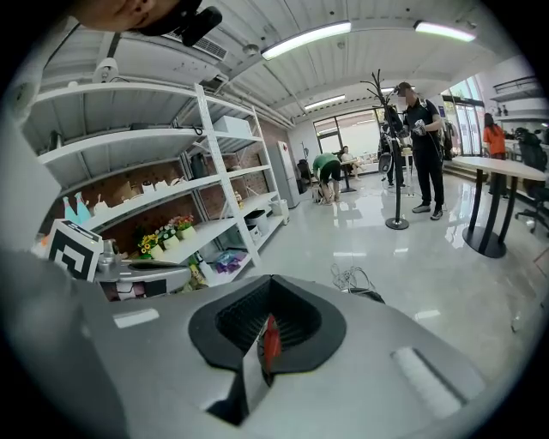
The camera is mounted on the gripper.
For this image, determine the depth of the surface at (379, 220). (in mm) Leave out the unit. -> 1381
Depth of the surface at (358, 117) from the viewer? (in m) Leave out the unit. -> 3.497
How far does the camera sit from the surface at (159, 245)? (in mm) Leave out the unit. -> 854
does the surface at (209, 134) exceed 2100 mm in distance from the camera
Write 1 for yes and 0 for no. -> 0
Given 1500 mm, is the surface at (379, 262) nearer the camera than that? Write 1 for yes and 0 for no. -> 1
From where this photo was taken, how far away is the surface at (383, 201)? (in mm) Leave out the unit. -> 1860
